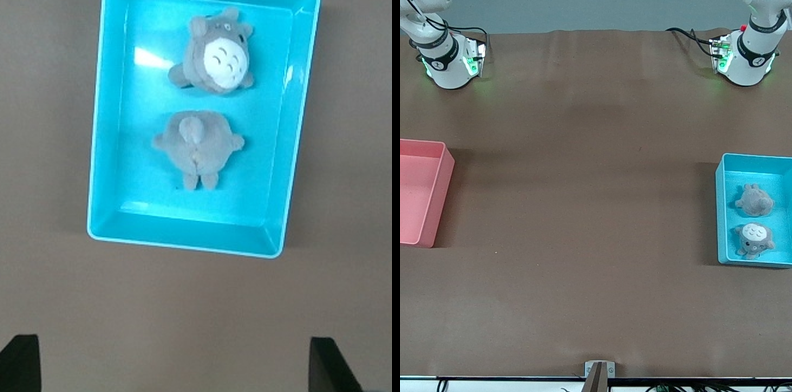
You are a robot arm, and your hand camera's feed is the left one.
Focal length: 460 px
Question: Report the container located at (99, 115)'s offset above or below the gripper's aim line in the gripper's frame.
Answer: 11.8 centimetres up

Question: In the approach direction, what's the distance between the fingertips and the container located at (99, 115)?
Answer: 39.4 centimetres

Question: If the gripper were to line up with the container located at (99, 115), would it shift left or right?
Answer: left

